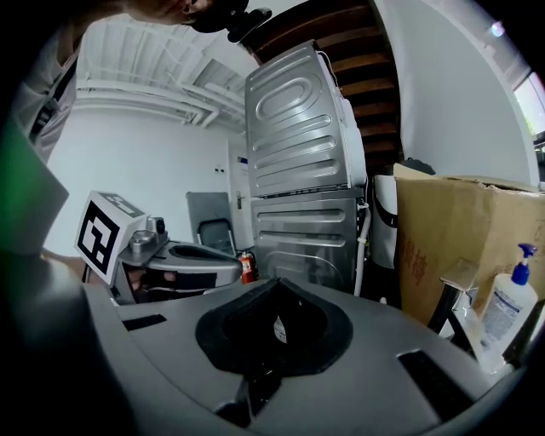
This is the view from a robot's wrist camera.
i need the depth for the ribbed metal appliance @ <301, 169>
483 mm
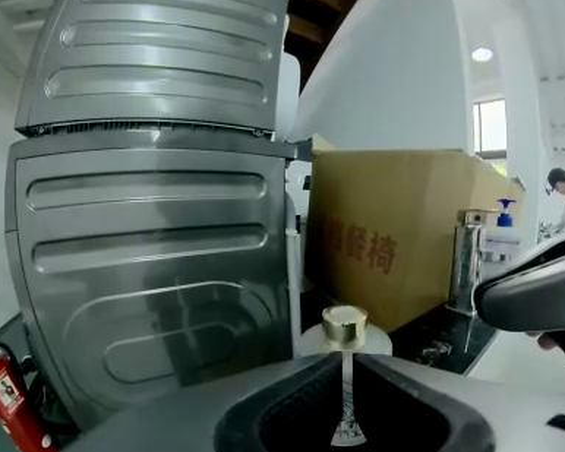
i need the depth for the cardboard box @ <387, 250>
436 mm
